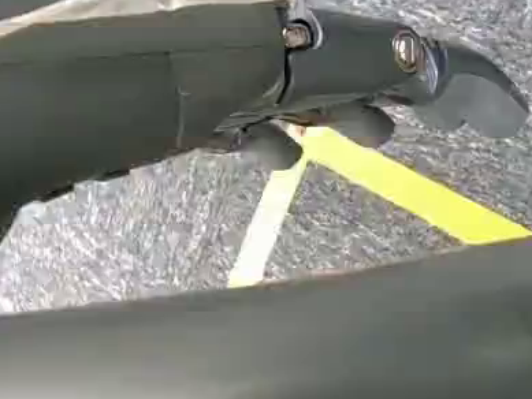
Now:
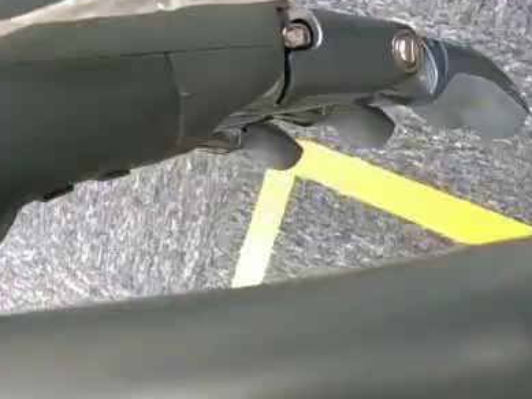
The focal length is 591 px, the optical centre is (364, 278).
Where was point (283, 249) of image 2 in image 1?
[290, 231]
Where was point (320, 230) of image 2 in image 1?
[329, 217]
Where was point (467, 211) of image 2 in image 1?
[476, 212]
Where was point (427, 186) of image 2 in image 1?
[437, 183]
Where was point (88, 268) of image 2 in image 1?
[95, 230]
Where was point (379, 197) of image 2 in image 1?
[391, 189]
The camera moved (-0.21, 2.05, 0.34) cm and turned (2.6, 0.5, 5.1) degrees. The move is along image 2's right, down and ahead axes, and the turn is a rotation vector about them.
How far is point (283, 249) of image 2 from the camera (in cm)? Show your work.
In image 1: (290, 231)
Lens distortion: small
With the camera's turn undone = (290, 231) rotated by (-2.6, -0.5, -5.1) degrees = (282, 265)
Shift in y = 265 - 249 = 16 px
Pixels from centre = 265 - 278 = -13 px
Depth = (focal length × move down - pixels from centre × move ahead) / shift = (591 × 2.05 - (-13) × 0.34) / 16 = (1211.55 - (-4.42)) / 16 = 1215.97 / 16 = 76.0 cm
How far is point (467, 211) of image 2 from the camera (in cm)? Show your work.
In image 1: (476, 212)
Lens distortion: small
With the camera's turn undone = (476, 212) rotated by (-2.6, -0.5, -5.1) degrees = (465, 230)
Shift in y = 230 - 211 = 19 px
Pixels from centre = 230 - 278 = -48 px
Depth = (focal length × move down - pixels from centre × move ahead) / shift = (591 × 2.05 - (-48) × 0.34) / 19 = (1211.55 - (-16.32)) / 19 = 1227.87 / 19 = 64.6 cm
